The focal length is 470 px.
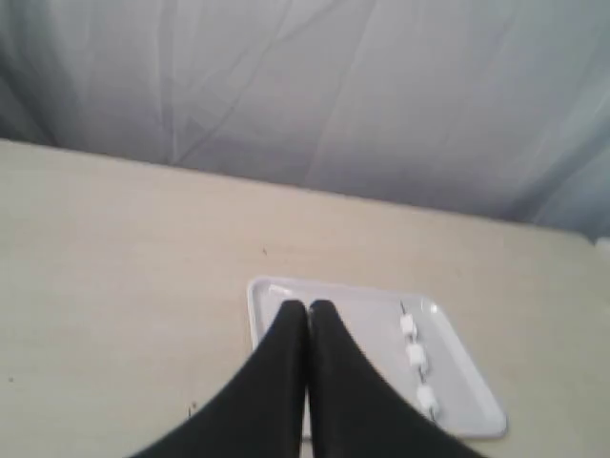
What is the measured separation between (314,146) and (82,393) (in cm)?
58.6

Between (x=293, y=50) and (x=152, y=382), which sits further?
(x=293, y=50)

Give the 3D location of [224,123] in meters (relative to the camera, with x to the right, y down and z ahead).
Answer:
(-0.136, -0.144, 0.803)

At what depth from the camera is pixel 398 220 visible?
2.569 feet

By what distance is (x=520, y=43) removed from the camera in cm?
78.7

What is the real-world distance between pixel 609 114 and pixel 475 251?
1.331ft

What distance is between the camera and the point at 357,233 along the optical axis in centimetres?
70.7

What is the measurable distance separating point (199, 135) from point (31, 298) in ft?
1.445

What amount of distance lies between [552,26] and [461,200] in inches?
14.41

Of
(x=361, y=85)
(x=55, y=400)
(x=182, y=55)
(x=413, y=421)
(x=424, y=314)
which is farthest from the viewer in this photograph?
(x=361, y=85)

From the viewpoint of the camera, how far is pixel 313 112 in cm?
81.6

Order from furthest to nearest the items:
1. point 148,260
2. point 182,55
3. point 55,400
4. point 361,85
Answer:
point 361,85, point 182,55, point 148,260, point 55,400

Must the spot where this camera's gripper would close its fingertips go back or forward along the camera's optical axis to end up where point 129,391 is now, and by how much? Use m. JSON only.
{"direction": "forward", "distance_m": 0.260}

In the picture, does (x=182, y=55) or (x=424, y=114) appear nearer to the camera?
(x=182, y=55)

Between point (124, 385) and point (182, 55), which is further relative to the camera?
point (182, 55)

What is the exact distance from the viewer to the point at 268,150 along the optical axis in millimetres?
847

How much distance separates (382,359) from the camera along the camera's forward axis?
498 millimetres

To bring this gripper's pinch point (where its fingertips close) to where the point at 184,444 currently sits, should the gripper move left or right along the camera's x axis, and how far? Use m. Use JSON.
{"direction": "left", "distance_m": 0.017}

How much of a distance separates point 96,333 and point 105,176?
0.858 feet

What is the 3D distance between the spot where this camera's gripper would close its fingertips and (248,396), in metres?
0.047

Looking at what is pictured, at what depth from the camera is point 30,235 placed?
0.484 m

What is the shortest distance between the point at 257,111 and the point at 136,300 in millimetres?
432

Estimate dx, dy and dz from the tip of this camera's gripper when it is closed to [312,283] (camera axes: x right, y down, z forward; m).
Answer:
(0.008, 0.059, 0.437)

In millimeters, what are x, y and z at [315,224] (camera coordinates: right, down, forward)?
(17, 25, 687)

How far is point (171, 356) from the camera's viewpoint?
420mm

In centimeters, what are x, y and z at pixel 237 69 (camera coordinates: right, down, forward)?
(-10.5, -22.1, 75.2)

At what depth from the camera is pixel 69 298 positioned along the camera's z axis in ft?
1.432
